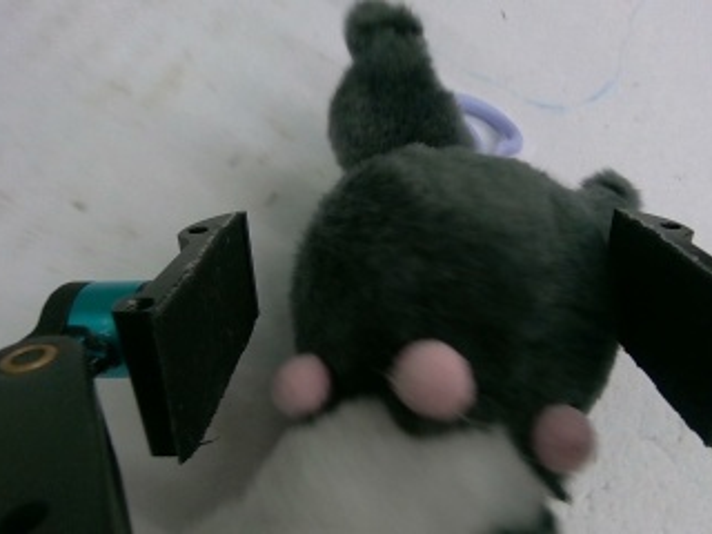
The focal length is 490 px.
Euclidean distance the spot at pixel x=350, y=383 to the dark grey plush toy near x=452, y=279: 22 millimetres
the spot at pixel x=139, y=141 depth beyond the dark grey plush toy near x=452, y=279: 52 millimetres
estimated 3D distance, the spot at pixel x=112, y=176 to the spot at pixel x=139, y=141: 12 millimetres
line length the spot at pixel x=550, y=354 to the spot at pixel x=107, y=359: 68 millimetres
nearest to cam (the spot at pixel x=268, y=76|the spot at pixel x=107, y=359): The spot at pixel x=107, y=359
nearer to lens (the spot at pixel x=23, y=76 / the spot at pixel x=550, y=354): The spot at pixel x=550, y=354
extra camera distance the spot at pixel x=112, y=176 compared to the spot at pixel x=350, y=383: 52 millimetres
